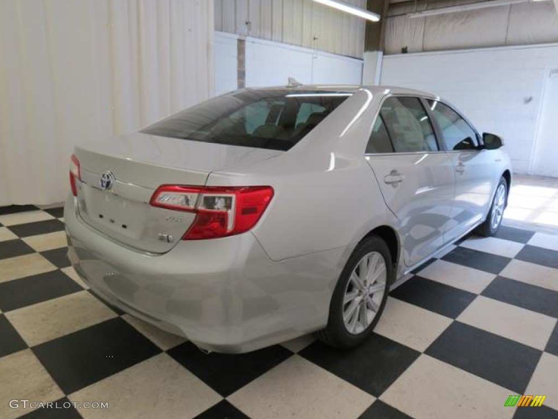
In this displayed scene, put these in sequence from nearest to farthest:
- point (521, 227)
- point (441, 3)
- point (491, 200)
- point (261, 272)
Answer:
point (261, 272) < point (491, 200) < point (521, 227) < point (441, 3)

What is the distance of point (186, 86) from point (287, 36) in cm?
347

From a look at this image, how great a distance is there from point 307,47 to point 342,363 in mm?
7153

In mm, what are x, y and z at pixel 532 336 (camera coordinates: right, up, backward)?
(1176, -588, -1908)

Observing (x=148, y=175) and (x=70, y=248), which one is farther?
(x=70, y=248)

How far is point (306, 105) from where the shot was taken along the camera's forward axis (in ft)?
5.80

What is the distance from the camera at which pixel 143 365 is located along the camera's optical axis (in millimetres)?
1578

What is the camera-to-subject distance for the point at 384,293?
1.85 metres

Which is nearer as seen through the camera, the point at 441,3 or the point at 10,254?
the point at 10,254

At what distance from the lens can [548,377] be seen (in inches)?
63.5

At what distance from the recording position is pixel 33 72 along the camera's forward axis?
3.47 meters

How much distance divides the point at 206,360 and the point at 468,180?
185 centimetres

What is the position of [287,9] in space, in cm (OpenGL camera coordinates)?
(15, 352, -725)

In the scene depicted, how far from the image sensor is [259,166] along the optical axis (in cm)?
127

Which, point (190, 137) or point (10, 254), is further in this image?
point (10, 254)

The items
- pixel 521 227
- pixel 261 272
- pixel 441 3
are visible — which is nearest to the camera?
pixel 261 272

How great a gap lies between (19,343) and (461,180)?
2347 mm

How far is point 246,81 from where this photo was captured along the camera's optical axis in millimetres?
6650

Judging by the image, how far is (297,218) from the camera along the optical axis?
1288 mm

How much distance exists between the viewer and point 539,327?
200 cm

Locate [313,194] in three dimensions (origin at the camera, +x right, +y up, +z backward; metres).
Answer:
(0.11, 0.05, -1.34)

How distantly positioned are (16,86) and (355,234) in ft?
10.9

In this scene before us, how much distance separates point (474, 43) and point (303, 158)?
7924 mm
